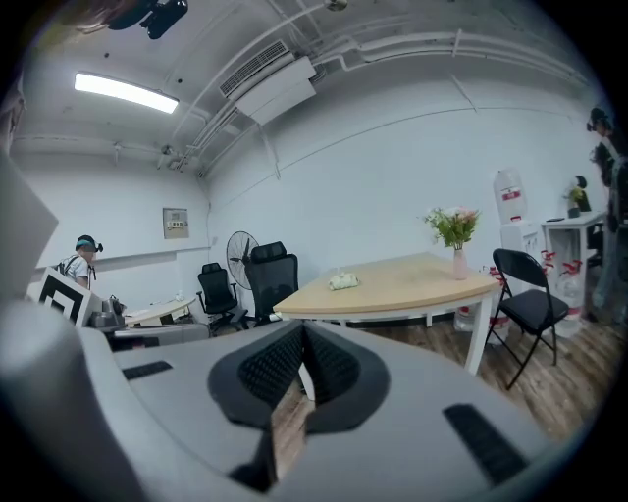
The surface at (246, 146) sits 203 centimetres from the camera.
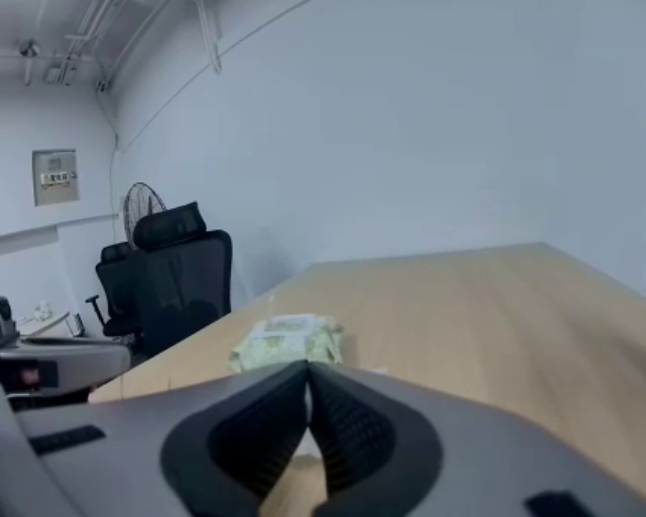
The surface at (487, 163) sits 71 centimetres from the camera.
